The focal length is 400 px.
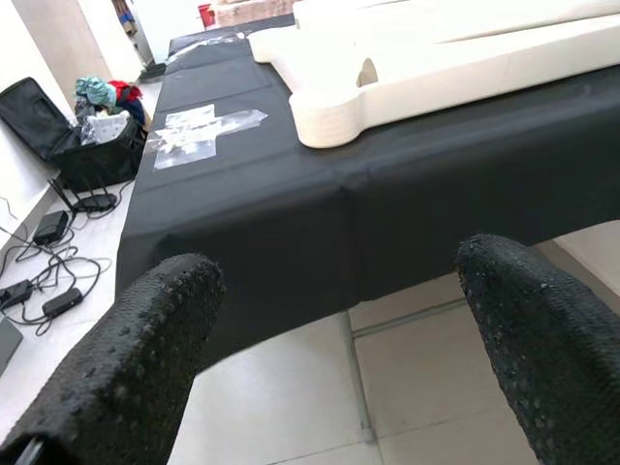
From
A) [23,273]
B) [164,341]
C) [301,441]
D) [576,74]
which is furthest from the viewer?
[23,273]

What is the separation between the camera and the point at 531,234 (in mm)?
299

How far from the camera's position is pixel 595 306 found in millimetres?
65

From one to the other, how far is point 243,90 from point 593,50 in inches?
13.59

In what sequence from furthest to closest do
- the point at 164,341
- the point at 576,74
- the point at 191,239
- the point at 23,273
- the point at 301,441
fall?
the point at 23,273, the point at 301,441, the point at 576,74, the point at 191,239, the point at 164,341

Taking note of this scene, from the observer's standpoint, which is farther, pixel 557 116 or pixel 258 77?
pixel 258 77

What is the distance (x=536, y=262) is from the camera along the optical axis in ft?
0.259

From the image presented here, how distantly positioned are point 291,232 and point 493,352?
18.5 centimetres

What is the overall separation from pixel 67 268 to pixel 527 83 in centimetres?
145.1

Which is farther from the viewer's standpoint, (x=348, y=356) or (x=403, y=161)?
(x=348, y=356)

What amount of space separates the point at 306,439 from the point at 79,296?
82.5cm

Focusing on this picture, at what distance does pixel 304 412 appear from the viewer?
2.802 ft

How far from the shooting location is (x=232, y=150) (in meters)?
0.330

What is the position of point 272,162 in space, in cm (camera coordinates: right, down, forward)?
(-3.2, -5.2, 29.9)

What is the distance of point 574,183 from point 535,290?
0.872 feet

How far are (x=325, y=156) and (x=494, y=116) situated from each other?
5.14 inches

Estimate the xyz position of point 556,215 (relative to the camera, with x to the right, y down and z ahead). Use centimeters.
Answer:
(18.1, -1.1, 29.6)

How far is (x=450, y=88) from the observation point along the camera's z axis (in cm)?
30.7

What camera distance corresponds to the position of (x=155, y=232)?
0.249 metres

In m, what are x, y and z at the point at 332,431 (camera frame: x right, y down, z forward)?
(0.035, 0.418, 0.815)

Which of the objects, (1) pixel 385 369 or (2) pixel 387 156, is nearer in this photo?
(2) pixel 387 156

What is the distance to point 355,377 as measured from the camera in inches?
32.08

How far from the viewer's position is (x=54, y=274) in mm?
1310
